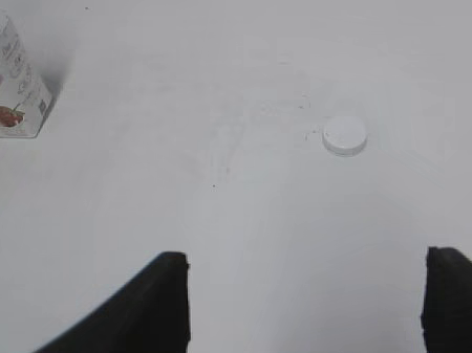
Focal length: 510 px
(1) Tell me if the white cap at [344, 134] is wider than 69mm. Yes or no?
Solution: no
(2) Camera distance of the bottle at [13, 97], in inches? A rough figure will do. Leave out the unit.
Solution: 16
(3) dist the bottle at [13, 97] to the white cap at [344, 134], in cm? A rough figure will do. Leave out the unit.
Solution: 27
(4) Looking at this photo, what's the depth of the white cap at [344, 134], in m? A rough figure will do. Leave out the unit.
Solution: 0.45
